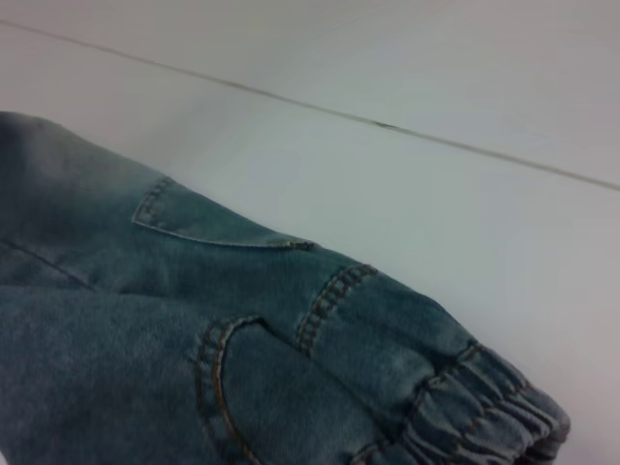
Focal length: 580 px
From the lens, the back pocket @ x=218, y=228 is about 0.326 m away.
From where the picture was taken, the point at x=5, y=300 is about 0.268 m away.
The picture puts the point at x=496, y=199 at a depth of 0.355 m.
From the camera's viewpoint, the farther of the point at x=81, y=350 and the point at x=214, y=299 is the point at x=214, y=299.
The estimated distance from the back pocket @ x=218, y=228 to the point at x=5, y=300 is 0.109 m.
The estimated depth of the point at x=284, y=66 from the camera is 0.492 m.
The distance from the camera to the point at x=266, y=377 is 0.237 m.
